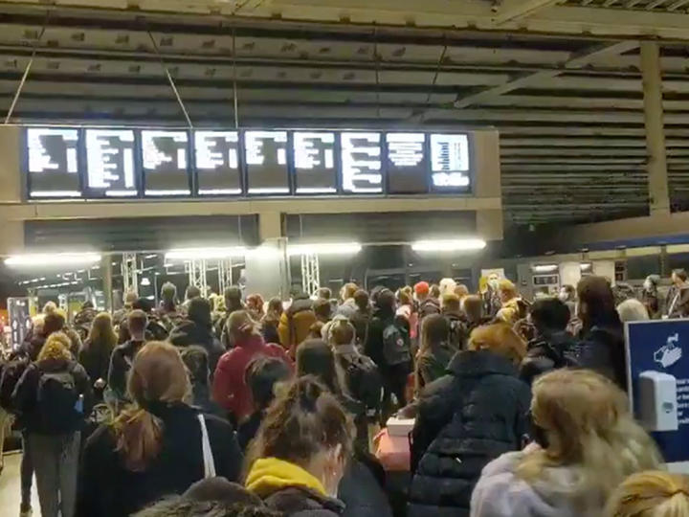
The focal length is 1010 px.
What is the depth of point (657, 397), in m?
3.63
